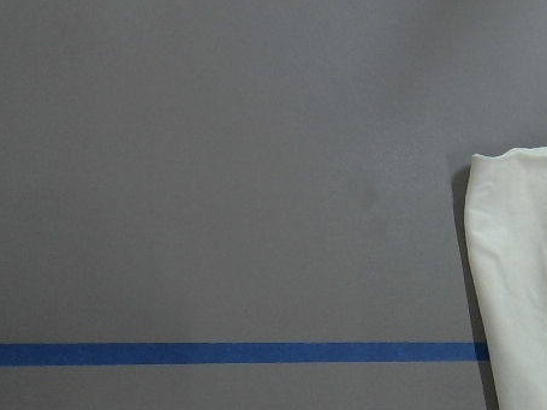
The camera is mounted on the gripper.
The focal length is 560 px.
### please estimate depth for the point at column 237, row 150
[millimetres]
Around 310 millimetres.

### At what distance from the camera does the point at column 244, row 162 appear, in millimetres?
Estimated at 308 millimetres.

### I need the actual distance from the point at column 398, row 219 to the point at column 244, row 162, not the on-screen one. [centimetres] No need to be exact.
9 centimetres or so.

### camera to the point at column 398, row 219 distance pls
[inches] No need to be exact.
About 12 inches.

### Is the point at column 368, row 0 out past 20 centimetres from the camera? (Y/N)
Y

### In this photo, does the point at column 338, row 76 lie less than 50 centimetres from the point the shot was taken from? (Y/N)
Y

